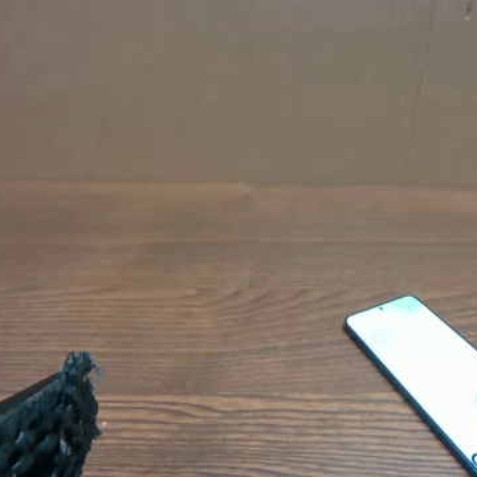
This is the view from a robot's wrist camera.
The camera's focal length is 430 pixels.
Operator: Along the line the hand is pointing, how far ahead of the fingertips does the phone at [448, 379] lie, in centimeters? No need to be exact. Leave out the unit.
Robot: 16
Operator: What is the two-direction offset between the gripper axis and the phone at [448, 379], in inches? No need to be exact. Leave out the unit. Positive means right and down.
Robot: (+4, +6)
